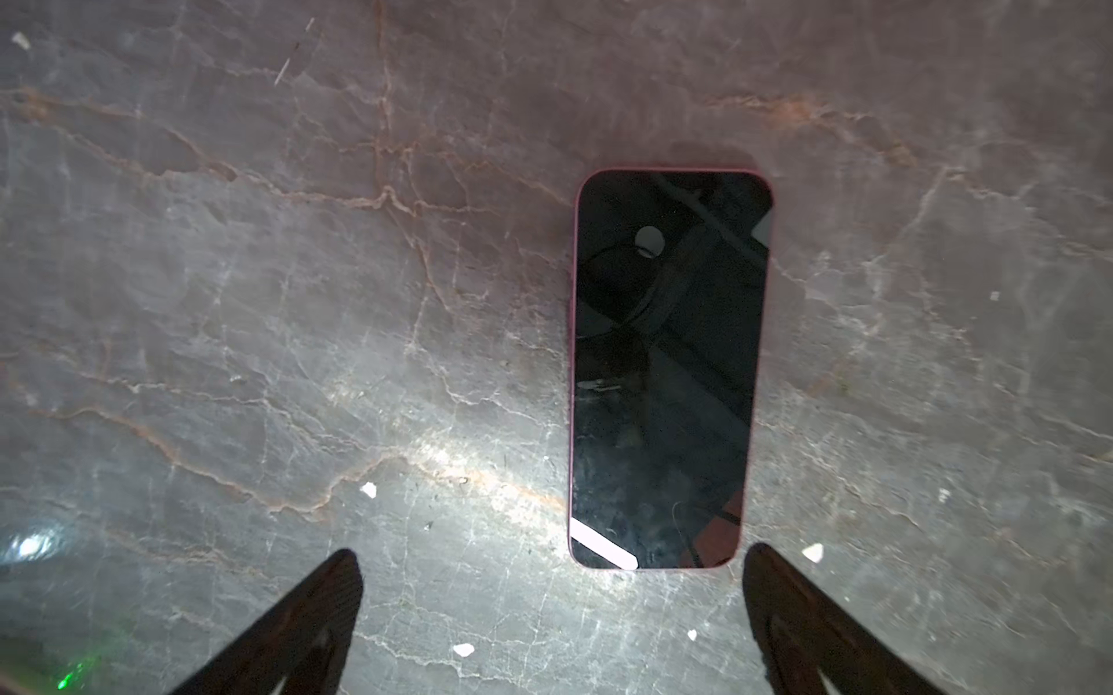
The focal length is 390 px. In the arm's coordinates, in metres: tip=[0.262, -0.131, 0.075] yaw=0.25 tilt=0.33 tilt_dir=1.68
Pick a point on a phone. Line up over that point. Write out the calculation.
Phone: pixel (670, 227)
Going straight down, the gripper lands at: (545, 452)
Gap right in the image ≈ 0.045 m
Gap up in the image ≈ 0.082 m
Image right, in the arm's axes = (cos(yaw), sin(yaw)) = (cos(0.25), sin(0.25)) = (0.969, 0.247)
Image up, in the arm's axes = (-sin(yaw), cos(yaw)) = (-0.247, 0.969)
Move = gap right × image right + gap up × image up = 0.045 × (0.969, 0.247) + 0.082 × (-0.247, 0.969) = (0.023, 0.091) m
Goal = tip + move = (0.262, -0.131) + (0.023, 0.091) = (0.285, -0.040) m
Length of the move = √(0.023² + 0.091²) = 0.094 m
Lined up already (within 0.02 m)? 0.094 ≥ 0.02, so no
